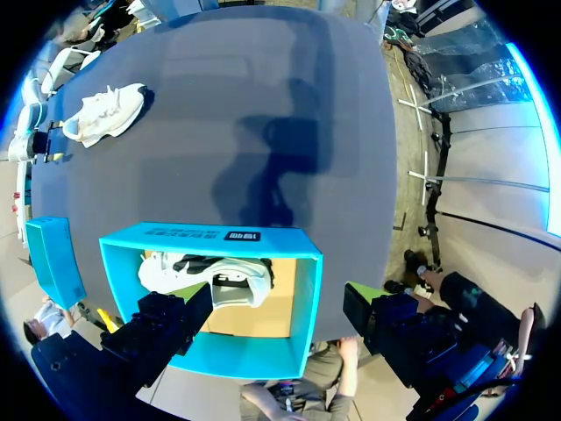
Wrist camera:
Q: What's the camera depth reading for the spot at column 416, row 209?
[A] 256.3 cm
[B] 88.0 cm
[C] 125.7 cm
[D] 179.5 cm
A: [C]
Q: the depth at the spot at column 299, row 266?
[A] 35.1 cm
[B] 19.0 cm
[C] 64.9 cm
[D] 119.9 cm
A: [A]
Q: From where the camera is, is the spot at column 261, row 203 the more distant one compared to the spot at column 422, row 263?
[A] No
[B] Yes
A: [A]
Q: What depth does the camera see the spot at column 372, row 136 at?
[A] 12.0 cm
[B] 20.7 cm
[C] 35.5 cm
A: [C]
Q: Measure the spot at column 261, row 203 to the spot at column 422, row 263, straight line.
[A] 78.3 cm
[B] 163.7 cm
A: [B]
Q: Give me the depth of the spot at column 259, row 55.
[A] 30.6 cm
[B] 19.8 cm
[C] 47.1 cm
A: [A]
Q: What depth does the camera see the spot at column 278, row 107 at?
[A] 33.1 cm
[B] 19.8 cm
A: [A]
